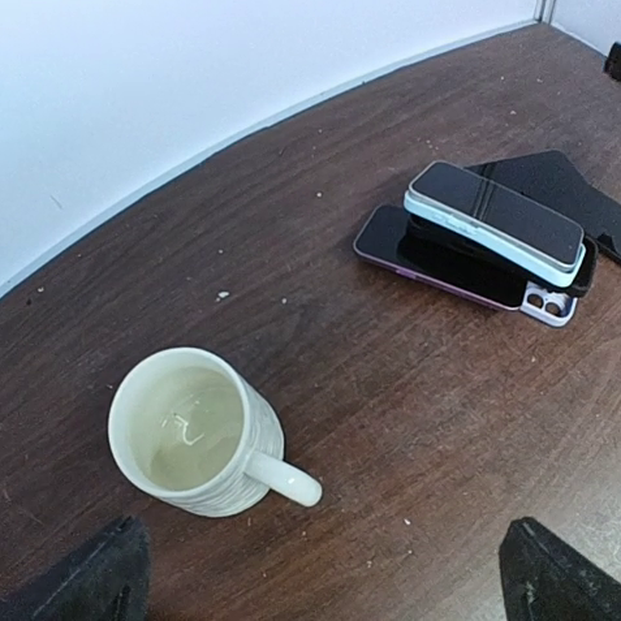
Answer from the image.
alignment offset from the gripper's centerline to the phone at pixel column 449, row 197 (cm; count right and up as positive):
(9.9, 4.1)
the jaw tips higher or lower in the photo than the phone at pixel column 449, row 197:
lower
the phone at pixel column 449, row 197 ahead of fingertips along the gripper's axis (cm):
28.1
